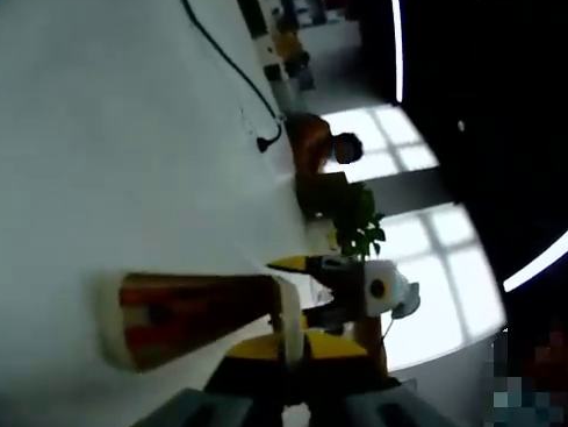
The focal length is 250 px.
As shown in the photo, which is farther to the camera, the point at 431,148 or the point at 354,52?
the point at 354,52

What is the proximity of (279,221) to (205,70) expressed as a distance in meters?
0.511

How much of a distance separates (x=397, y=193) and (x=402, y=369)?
2132mm

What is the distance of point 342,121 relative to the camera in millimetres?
3905

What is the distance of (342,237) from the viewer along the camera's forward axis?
103.9 cm

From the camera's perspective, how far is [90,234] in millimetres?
139

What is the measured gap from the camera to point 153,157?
9.40 inches

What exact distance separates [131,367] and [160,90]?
0.308 metres

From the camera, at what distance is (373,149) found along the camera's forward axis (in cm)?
342.7

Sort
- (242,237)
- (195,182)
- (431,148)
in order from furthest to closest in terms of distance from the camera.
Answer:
(431,148), (242,237), (195,182)

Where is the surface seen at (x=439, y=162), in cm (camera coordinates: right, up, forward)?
(225.4, 77.9, 298.2)

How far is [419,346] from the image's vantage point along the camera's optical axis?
1994 mm

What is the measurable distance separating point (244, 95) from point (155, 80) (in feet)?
1.602

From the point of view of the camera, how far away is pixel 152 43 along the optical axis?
239mm

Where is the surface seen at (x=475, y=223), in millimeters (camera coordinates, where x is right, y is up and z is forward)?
(2421, -100, 2388)

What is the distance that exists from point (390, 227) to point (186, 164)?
282.6 cm

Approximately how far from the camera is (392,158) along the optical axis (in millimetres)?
3244

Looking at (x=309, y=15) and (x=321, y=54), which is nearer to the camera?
(x=309, y=15)

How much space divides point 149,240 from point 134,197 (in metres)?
0.044

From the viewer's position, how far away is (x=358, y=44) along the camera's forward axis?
3.903m

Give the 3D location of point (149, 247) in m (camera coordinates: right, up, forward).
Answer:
(-0.129, -0.030, 0.206)

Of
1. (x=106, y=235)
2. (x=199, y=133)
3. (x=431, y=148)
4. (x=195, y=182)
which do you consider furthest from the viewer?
(x=431, y=148)

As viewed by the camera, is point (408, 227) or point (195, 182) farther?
point (408, 227)
